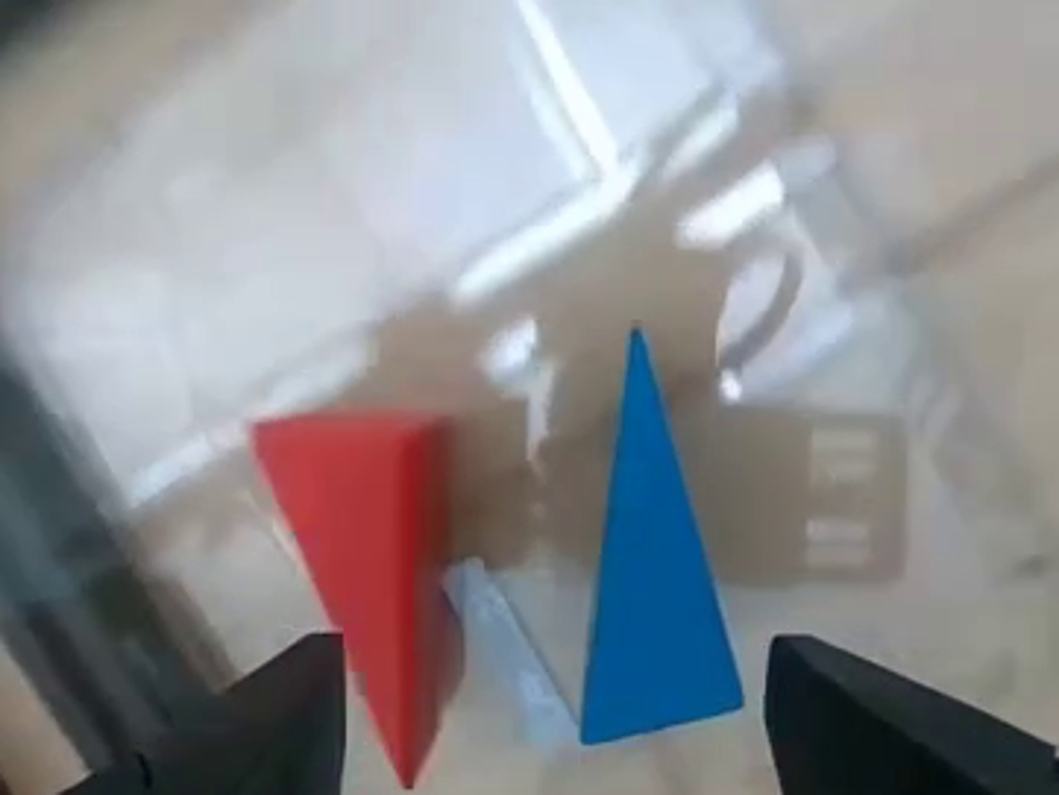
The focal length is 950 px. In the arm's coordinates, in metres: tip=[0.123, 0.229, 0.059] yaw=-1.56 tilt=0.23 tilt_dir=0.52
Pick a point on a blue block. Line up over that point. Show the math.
Blue block: at (658, 670)
Going straight down, the gripper lands at: (565, 576)
Offset right in the picture ≈ 0.015 m
Offset up in the picture ≈ -0.008 m
Picture right, in the arm's axes = (cos(yaw), sin(yaw)) = (cos(-1.56), sin(-1.56)) = (0.011, -1.000)
Picture up, in the arm's axes = (-sin(yaw), cos(yaw)) = (1.000, 0.011)
Move = offset right × picture right + offset up × picture up = 0.015 × (0.011, -1.000) + (-0.008) × (1.000, 0.011) = (-0.008, -0.015) m
Goal = tip + move = (0.123, 0.229) + (-0.008, -0.015) = (0.115, 0.214) m
Length of the move = √((-0.008)² + (-0.015)²) = 0.017 m
Lined up before the move (within 0.02 m)? 0.017 < 0.02, so yes
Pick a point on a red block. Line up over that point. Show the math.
Red block: at (353, 464)
Going straight down, the gripper lands at: (565, 576)
Offset right in the picture ≈ -0.032 m
Offset up in the picture ≈ 0.023 m
Picture right, in the arm's axes = (cos(yaw), sin(yaw)) = (cos(-1.56), sin(-1.56)) = (0.011, -1.000)
Picture up, in the arm's axes = (-sin(yaw), cos(yaw)) = (1.000, 0.011)
Move = offset right × picture right + offset up × picture up = -0.032 × (0.011, -1.000) + 0.023 × (1.000, 0.011) = (0.023, 0.032) m
Goal = tip + move = (0.123, 0.229) + (0.023, 0.032) = (0.146, 0.261) m
Length of the move = √(0.023² + 0.032²) = 0.039 m
Lined up before the move (within 0.02 m)? 0.039 ≥ 0.02, so no
